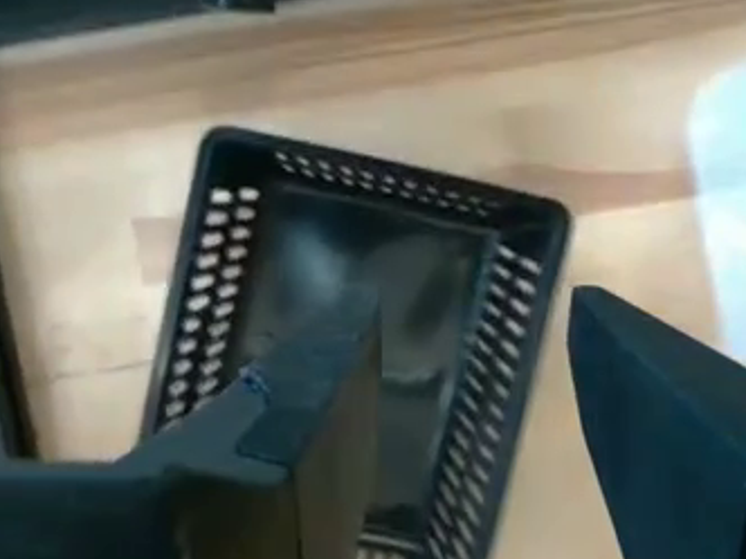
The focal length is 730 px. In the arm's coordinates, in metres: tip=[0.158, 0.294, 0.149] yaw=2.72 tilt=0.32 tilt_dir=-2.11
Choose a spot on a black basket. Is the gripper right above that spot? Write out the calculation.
Black basket: pixel (315, 221)
Where the gripper would land: (435, 235)
Offset right in the picture ≈ -0.044 m
Offset up in the picture ≈ 0.005 m
Picture right, in the arm's axes = (cos(yaw), sin(yaw)) = (cos(2.72), sin(2.72)) = (-0.912, 0.409)
Picture up, in the arm's axes = (-sin(yaw), cos(yaw)) = (-0.409, -0.912)
Move = offset right · picture right + offset up · picture up = -0.044 · (-0.912, 0.409) + 0.005 · (-0.409, -0.912) = (0.038, -0.023) m
New position = tip + move = (0.158, 0.294) + (0.038, -0.023) = (0.196, 0.271) m
Length of the move = √(0.038² + (-0.023)²) = 0.044 m
Lined up (within 0.02 m)? 0.044 ≥ 0.02, so no
